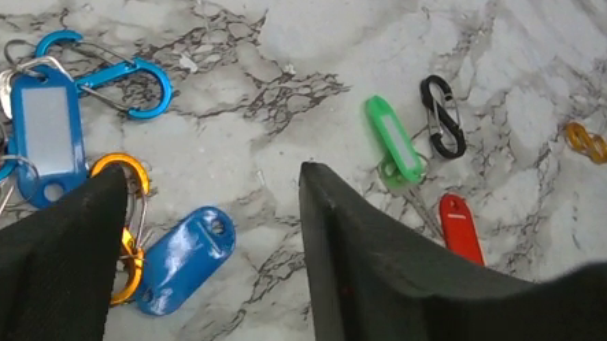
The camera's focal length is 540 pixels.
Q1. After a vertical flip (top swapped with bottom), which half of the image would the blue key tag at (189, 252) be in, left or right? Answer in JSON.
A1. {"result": "left"}

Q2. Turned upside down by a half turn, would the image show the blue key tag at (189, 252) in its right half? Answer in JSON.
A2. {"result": "yes"}

